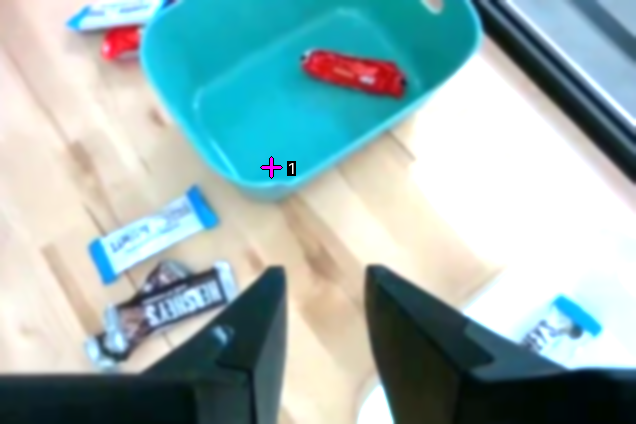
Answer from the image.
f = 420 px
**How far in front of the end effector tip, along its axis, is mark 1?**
Approximately 0.223 m

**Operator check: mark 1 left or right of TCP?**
Left

